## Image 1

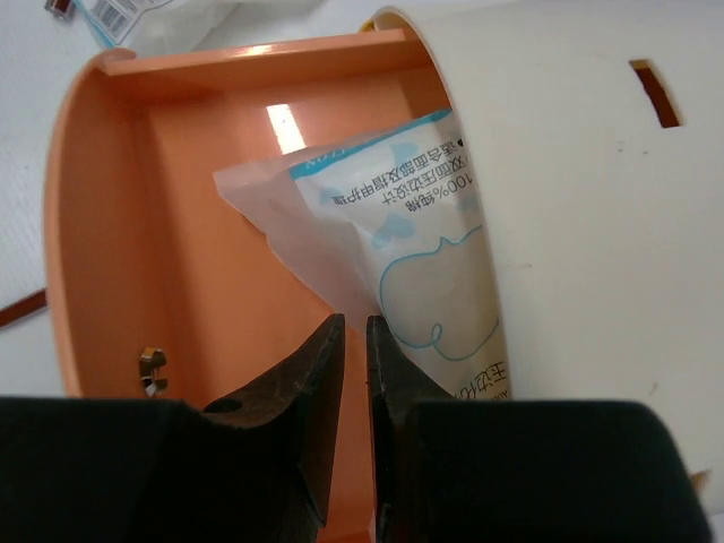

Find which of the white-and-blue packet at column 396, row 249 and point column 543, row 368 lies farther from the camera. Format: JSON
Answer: {"answer": "white-and-blue packet at column 396, row 249"}
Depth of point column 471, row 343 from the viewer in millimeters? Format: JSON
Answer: {"answer_mm": 129}
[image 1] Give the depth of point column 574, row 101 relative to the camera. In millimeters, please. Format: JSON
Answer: {"answer_mm": 112}
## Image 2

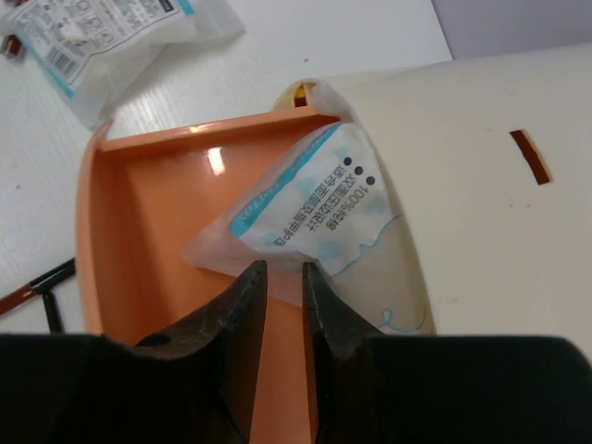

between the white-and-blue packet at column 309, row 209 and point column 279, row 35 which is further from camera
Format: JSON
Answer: {"answer": "point column 279, row 35"}
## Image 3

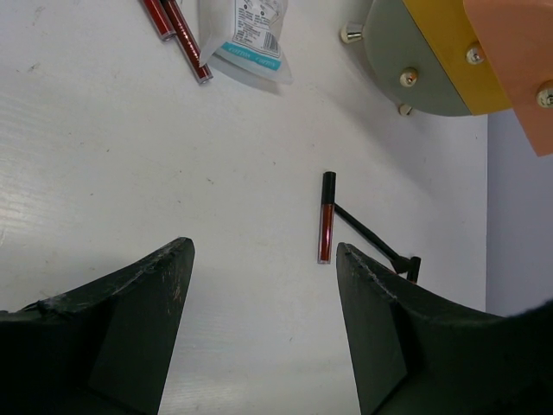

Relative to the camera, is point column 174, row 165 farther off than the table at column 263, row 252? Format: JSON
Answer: {"answer": false}
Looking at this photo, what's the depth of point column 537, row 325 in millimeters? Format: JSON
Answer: {"answer_mm": 39}
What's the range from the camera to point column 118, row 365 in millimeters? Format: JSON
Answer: {"answer_mm": 83}
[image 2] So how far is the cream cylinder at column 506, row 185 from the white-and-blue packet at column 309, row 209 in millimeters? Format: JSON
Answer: {"answer_mm": 68}
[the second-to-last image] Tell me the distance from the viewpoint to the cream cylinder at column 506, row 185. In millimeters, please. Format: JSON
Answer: {"answer_mm": 130}
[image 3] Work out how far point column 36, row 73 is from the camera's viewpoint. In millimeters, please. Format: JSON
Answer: {"answer_mm": 216}
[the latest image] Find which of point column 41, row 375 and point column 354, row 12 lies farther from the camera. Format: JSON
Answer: {"answer": "point column 354, row 12"}
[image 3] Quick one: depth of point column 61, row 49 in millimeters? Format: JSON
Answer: {"answer_mm": 226}
